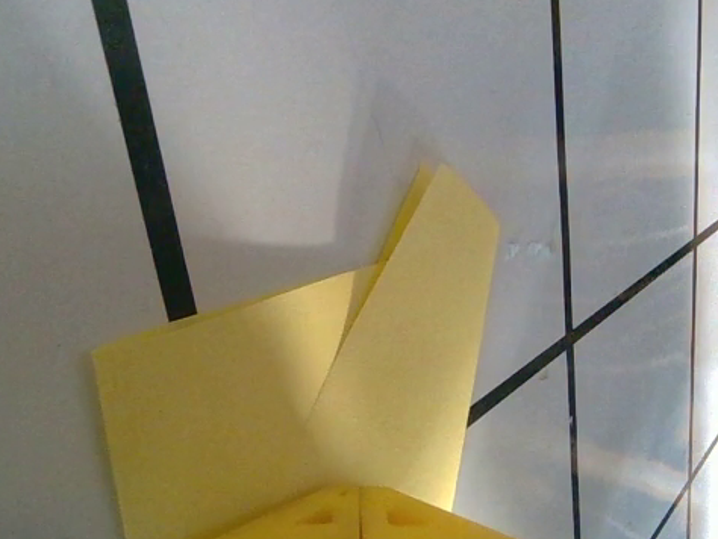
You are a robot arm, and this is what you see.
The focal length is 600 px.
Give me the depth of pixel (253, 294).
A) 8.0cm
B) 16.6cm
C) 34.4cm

A

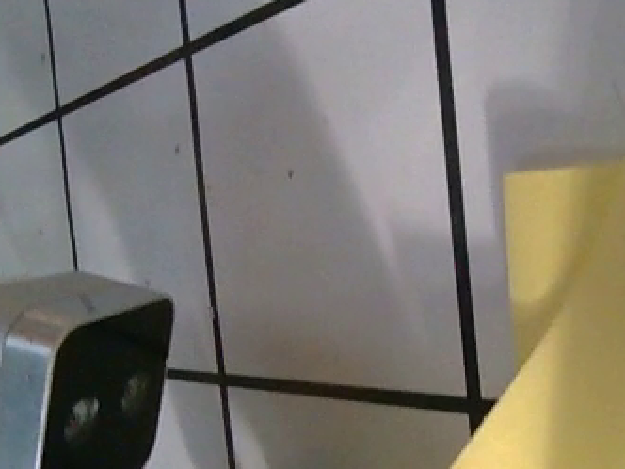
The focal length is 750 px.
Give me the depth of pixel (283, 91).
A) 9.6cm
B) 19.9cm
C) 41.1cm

B

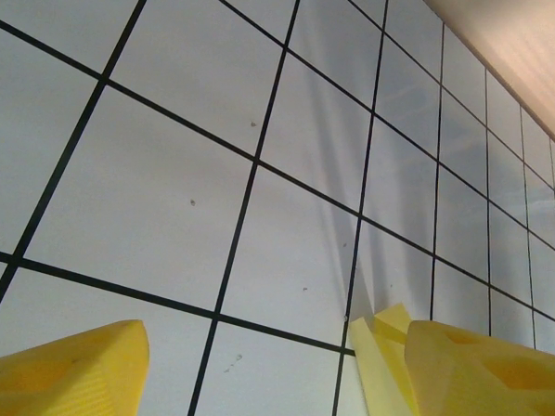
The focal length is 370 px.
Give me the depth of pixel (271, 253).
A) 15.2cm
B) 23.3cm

B

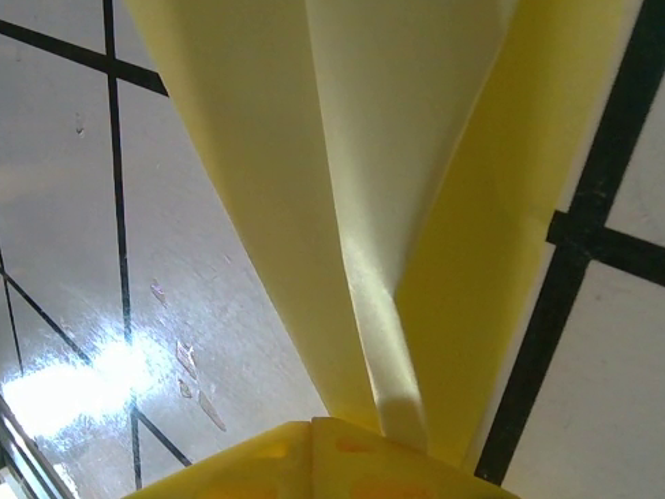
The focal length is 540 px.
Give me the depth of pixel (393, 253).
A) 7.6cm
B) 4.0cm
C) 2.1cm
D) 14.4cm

A

